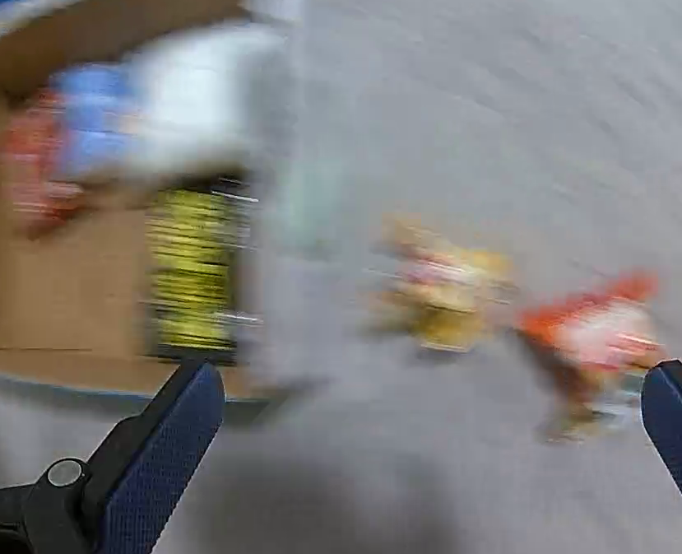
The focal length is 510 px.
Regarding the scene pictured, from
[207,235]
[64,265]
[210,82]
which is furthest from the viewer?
[64,265]

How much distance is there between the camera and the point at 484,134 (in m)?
0.293

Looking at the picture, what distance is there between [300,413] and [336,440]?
27 mm

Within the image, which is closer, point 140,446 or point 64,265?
point 140,446

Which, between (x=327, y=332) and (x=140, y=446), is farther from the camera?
(x=327, y=332)

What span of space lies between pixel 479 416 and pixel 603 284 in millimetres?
106

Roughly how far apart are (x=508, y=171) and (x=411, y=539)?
0.763 ft

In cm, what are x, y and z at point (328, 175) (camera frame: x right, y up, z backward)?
(-0.8, 6.2, -31.0)

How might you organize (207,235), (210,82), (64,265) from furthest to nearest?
(64,265)
(207,235)
(210,82)

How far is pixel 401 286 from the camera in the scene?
0.293 m

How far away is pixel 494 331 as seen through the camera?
28.1 centimetres

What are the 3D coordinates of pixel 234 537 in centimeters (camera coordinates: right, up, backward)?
(-7.7, -17.4, -30.3)

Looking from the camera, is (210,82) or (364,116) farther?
(364,116)

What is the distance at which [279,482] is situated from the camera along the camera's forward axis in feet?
0.984

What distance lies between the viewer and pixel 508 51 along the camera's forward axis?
0.293 metres

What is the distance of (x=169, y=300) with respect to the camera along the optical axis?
311 mm

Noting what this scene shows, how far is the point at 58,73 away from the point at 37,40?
0.048m

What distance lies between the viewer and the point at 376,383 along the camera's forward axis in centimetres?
29.3

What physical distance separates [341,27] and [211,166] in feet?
0.442

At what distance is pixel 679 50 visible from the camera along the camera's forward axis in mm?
263

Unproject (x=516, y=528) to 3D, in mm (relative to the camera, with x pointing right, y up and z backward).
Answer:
(97, -153, -265)

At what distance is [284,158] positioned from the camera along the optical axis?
1.014ft

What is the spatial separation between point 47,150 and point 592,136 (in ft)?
1.290
